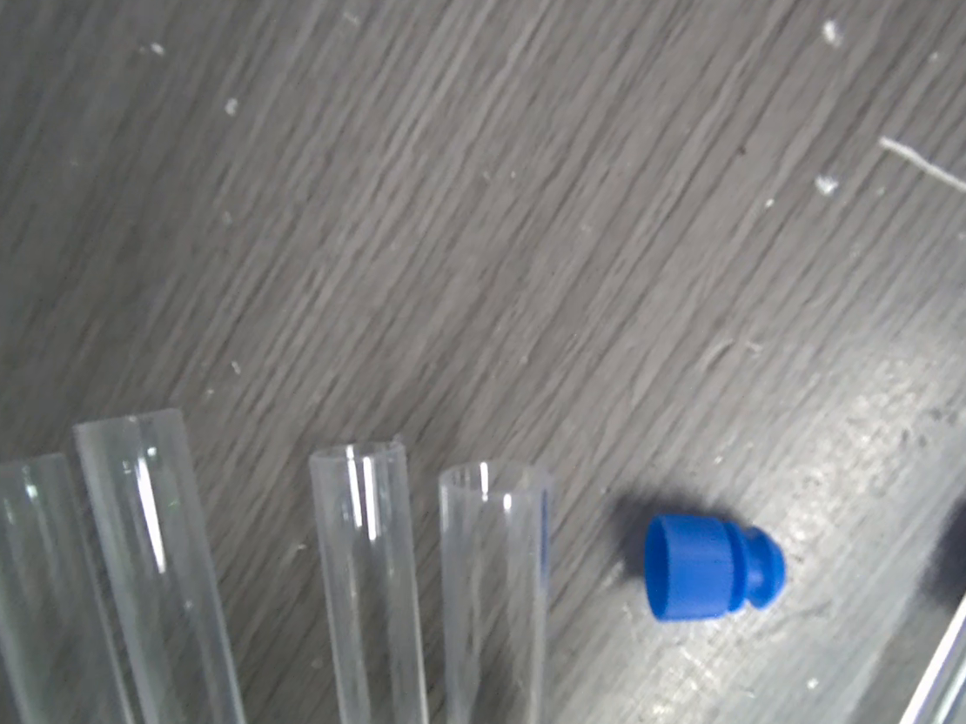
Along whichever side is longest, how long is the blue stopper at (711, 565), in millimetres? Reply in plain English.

End to end, the blue stopper at (711, 565) spans about 21 millimetres.

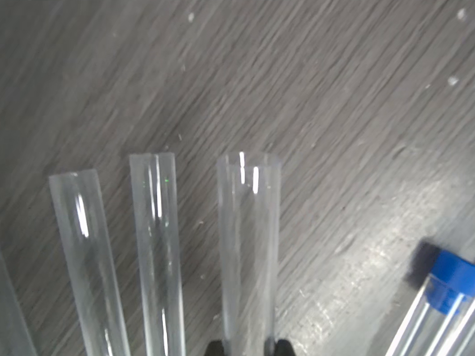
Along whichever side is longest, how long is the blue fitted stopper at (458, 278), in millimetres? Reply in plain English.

End to end, the blue fitted stopper at (458, 278) spans about 21 millimetres.

